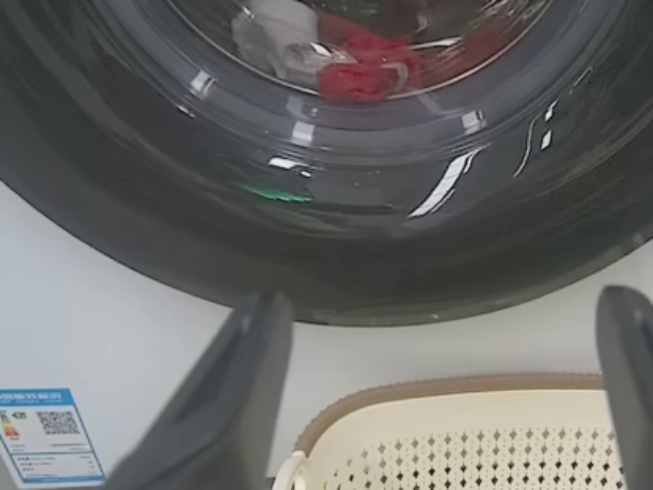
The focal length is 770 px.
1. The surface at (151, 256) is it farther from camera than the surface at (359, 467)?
no
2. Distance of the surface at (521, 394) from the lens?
55 centimetres
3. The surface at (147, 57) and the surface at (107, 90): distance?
3 centimetres
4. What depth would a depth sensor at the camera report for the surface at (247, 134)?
46 centimetres
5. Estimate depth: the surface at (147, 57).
44 centimetres
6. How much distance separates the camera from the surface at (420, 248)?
45 centimetres
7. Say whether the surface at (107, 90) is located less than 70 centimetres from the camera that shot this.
yes
